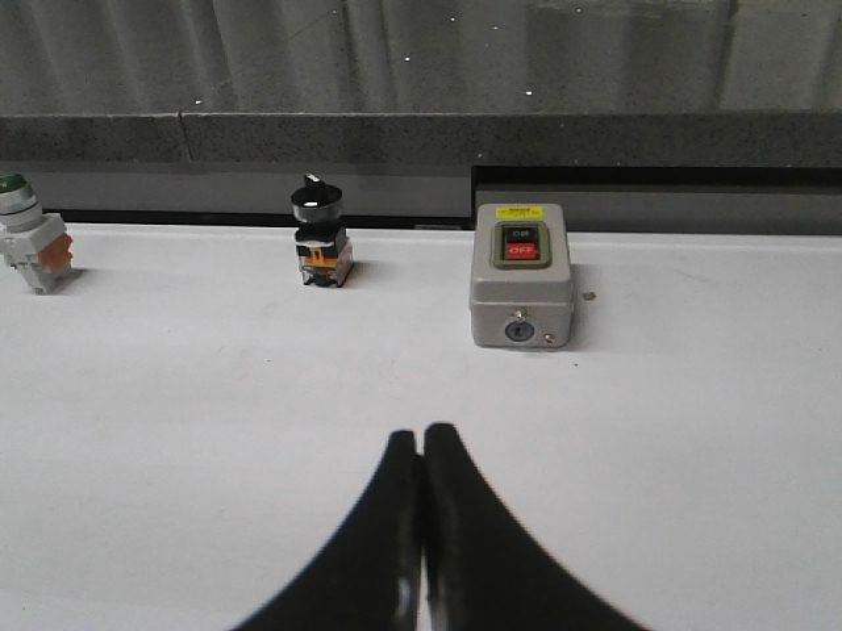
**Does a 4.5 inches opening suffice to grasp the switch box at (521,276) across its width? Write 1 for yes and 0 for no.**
1

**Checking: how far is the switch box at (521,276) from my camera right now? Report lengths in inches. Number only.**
14.2

